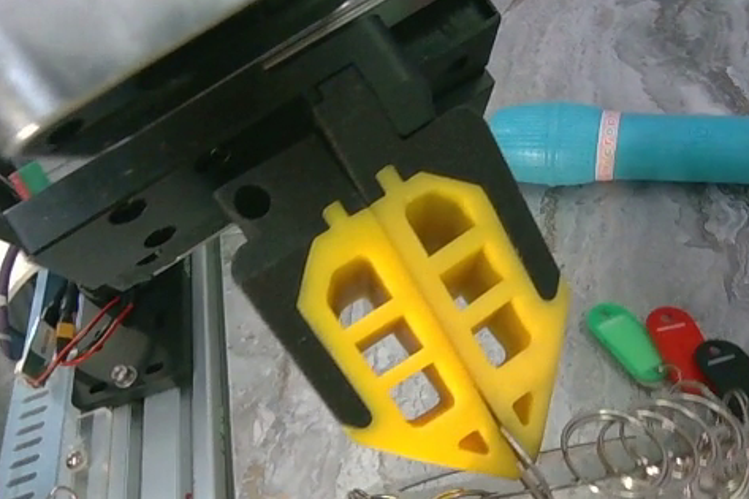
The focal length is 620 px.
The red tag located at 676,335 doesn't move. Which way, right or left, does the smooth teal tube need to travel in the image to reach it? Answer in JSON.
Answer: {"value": "right"}
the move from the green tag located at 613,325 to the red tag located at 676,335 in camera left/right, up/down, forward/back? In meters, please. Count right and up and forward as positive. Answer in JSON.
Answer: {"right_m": 0.025, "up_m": -0.004, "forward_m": -0.011}
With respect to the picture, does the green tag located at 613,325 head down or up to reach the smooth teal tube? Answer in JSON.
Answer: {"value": "up"}
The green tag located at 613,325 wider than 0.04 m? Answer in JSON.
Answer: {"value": false}
